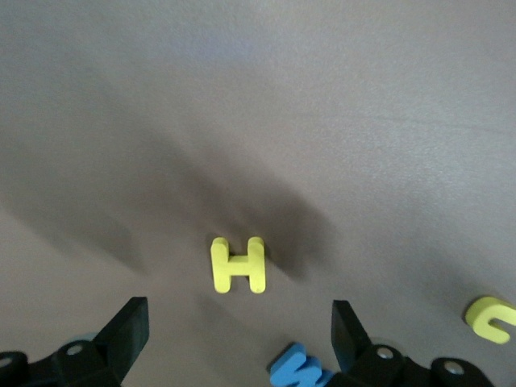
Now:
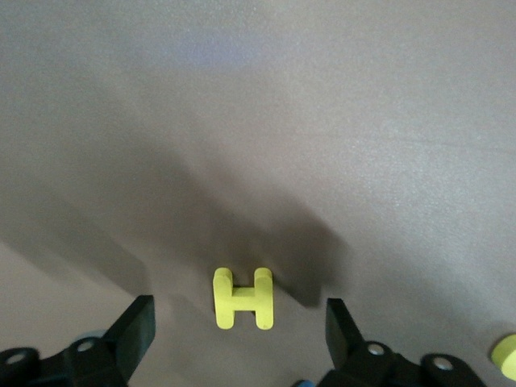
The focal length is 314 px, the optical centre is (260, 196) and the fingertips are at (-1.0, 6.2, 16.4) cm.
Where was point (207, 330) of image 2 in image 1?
[206, 294]
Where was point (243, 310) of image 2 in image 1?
[239, 274]
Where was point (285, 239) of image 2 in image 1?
[275, 211]
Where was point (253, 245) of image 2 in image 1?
[246, 217]
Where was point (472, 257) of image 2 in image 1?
[444, 225]
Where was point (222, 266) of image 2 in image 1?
[219, 235]
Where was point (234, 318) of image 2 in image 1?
[230, 283]
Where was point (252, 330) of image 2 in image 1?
[247, 293]
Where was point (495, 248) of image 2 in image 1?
[464, 216]
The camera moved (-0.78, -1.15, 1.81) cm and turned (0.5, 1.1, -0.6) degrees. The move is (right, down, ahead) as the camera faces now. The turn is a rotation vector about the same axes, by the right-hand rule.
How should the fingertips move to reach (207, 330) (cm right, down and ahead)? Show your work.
Same point in image 1: (206, 294)
Lens distortion: small
Corrected for the turn = (206, 294) rotated by (-0.5, -1.1, 0.6) degrees = (199, 297)
Parallax in y = 297 - 330 = -33 px
Pixels from centre = 297 - 196 = 101 px
Depth = (focal length · move down - pixels from centre · move ahead) / parallax = (314 · (-1.15) - 101 · 1.81) / (-33) = (-361.1 - 182.81) / (-33) = -543.91 / (-33) = 16.5 cm
Right of the camera = (x - centre x) · depth / focal length = (207 - 260) · 16.5 / 314 = -2.8 cm
Down from the camera = (y - centre y) · depth / focal length = (330 - 196) · 16.5 / 314 = 7.0 cm
From the fingertips = (right, down, depth) - fingertips = (-2.8, 7.0, 16.5) - (-1.0, 6.2, 16.4) = (-1.8, 0.8, 0.1) cm
Between the fingers? yes
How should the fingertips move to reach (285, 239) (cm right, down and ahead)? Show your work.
Same point in image 1: (275, 211)
Lens distortion: small
Corrected for the turn = (275, 211) rotated by (-0.5, -1.1, 0.6) degrees = (269, 214)
Parallax in y = 214 - 239 = -25 px
Pixels from centre = 214 - 196 = 18 px
Depth = (focal length · move down - pixels from centre · move ahead) / parallax = (314 · (-1.15) - 18 · 1.81) / (-25) = (-361.1 - 32.58) / (-25) = -393.68 / (-25) = 15.7 cm
Right of the camera = (x - centre x) · depth / focal length = (285 - 260) · 15.7 / 314 = 1.2 cm
Down from the camera = (y - centre y) · depth / focal length = (239 - 196) · 15.7 / 314 = 2.1 cm
From the fingertips = (right, down, depth) - fingertips = (1.2, 2.1, 15.7) - (-1.0, 6.2, 16.4) = (2.2, -4.1, -0.7) cm
Between the fingers? no
